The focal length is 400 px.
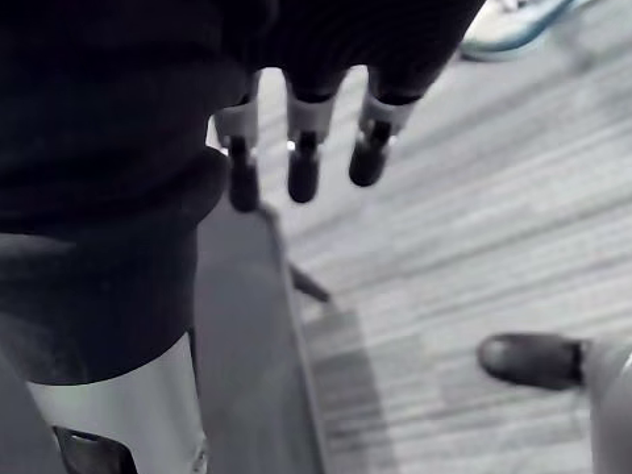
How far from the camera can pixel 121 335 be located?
5.6cm

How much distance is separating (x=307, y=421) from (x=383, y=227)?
34.7 cm

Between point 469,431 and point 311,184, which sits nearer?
point 311,184

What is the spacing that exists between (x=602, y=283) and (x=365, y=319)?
12.50 inches

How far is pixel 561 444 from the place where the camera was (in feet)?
1.658

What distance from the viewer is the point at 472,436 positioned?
1.774 feet

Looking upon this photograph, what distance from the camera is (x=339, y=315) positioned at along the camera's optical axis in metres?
0.659

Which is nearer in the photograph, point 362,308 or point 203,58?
point 203,58

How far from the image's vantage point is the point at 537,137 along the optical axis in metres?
0.606

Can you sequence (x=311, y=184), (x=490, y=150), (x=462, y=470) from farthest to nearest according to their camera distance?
1. (x=490, y=150)
2. (x=462, y=470)
3. (x=311, y=184)

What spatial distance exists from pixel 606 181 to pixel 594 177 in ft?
0.048

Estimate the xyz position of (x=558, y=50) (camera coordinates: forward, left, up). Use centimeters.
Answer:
(62.6, -36.4, 28.0)

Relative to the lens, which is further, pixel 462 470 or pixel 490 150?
pixel 490 150

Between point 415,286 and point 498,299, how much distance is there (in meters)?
0.114

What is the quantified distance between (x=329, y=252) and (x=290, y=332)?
262mm

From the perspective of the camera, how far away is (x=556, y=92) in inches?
24.14

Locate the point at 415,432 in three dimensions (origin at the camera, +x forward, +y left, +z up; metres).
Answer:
(0.568, -0.140, -0.277)

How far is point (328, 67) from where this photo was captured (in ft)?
0.259

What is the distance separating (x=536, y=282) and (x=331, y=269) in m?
0.302

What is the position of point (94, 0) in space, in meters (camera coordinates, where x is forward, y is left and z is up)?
(0.037, 0.021, 0.022)

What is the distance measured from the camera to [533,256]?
1.871 ft

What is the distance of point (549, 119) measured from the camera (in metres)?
0.607

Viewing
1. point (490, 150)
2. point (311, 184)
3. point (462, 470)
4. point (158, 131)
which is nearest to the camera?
point (158, 131)
